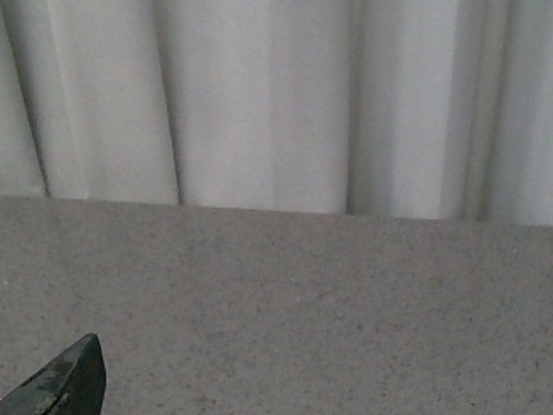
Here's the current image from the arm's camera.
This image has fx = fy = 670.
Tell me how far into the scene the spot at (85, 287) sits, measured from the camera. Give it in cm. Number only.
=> 58.9
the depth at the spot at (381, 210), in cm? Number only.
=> 70.2
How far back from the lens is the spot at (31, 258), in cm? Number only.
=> 62.5
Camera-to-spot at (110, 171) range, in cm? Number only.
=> 69.3
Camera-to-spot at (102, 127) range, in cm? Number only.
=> 66.5
